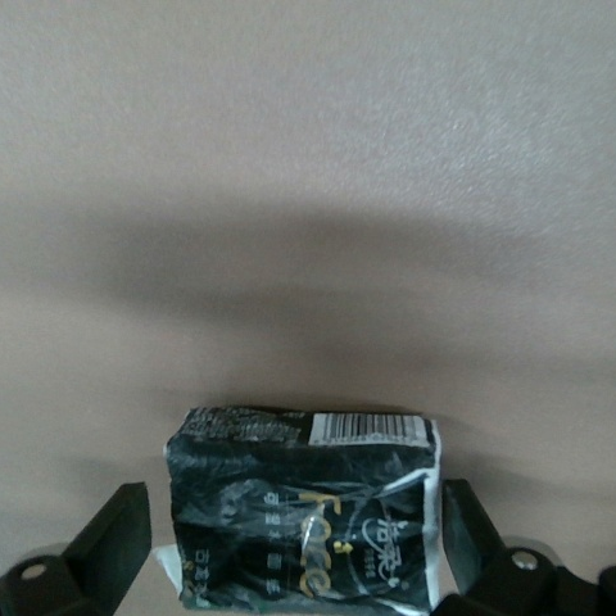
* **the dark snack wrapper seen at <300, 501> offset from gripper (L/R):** 0.3 cm to the right
